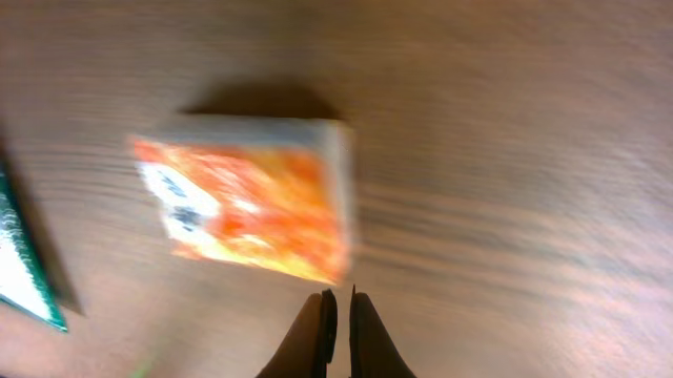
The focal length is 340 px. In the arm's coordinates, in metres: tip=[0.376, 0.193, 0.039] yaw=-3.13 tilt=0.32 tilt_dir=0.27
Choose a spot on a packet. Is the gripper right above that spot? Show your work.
Packet: at (246, 174)
Going straight down, the gripper lands at: (369, 221)
Gap right in the picture ≈ -0.034 m
Gap up in the picture ≈ 0.029 m
Picture right, in the arm's axes = (cos(yaw), sin(yaw)) = (cos(-3.13), sin(-3.13)) = (-1.000, -0.012)
Picture up, in the arm's axes = (-sin(yaw), cos(yaw)) = (0.012, -1.000)
Move = gap right × picture right + gap up × picture up = -0.034 × (-1.000, -0.012) + 0.029 × (0.012, -1.000) = (0.034, -0.029) m
Target = tip + move = (0.376, 0.193) + (0.034, -0.029) = (0.410, 0.164) m
Length of the move = √(0.034² + (-0.029)²) = 0.045 m
Lined up (within 0.02 m)? 0.045 ≥ 0.02, so no
